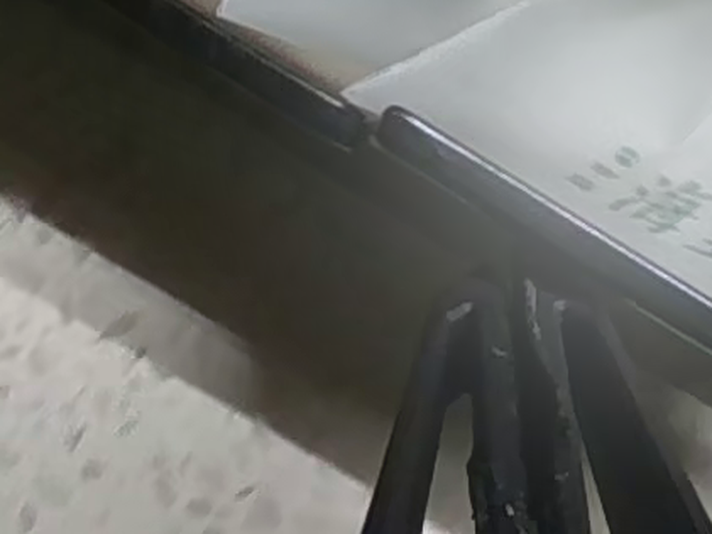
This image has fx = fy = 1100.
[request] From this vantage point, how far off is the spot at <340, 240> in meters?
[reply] Along the camera's viewing axis, the spot at <340, 240> is 0.167 m out.
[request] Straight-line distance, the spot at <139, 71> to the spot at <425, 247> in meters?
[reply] The 3D distance between the spot at <139, 71> and the spot at <425, 247> comes to 0.049 m.
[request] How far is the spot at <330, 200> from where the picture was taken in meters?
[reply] The camera sees the spot at <330, 200> at a depth of 0.167 m.
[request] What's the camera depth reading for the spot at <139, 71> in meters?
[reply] From the viewpoint of this photo, the spot at <139, 71> is 0.167 m away.
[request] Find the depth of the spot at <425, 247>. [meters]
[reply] The spot at <425, 247> has a depth from the camera of 0.167 m.
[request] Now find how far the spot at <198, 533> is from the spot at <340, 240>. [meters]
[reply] The 3D distance between the spot at <340, 240> and the spot at <198, 533> comes to 0.049 m.
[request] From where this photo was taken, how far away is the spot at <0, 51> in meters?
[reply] The distance between the lens and the spot at <0, 51> is 0.165 m.
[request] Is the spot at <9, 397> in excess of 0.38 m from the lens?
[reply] No
